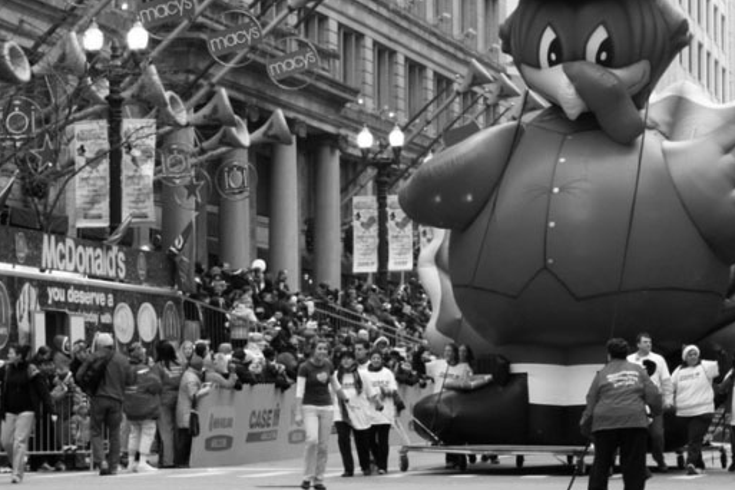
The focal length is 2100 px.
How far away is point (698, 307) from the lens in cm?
2516

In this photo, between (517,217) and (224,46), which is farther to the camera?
(224,46)

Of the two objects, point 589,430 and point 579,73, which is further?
point 579,73

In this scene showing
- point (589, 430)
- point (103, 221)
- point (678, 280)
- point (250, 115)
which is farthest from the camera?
point (250, 115)

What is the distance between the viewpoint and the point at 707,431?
25.8 metres

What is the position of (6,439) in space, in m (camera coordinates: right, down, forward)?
(-4.35, 2.34, 25.57)

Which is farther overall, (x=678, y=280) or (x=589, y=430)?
(x=678, y=280)

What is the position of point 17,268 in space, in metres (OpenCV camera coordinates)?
(-4.77, 0.32, 28.85)

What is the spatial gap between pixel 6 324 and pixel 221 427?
126 inches

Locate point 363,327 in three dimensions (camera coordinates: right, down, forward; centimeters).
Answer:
(-9, 176, 4518)

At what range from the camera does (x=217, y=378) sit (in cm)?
2835

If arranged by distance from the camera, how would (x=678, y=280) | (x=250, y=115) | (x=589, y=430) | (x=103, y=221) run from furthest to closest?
(x=250, y=115), (x=103, y=221), (x=678, y=280), (x=589, y=430)

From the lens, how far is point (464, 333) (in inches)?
1058

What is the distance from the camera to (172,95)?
3811cm

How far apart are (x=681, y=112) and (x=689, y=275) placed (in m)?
4.94

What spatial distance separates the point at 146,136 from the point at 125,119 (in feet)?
8.30

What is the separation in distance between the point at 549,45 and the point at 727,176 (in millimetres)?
2717

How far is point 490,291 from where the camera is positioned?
25.0 m

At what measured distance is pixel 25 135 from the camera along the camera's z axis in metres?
33.0

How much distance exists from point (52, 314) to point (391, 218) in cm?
1741

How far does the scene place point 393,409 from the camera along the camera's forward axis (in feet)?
84.3

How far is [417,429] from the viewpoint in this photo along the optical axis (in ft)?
87.4

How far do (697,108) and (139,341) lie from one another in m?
9.18
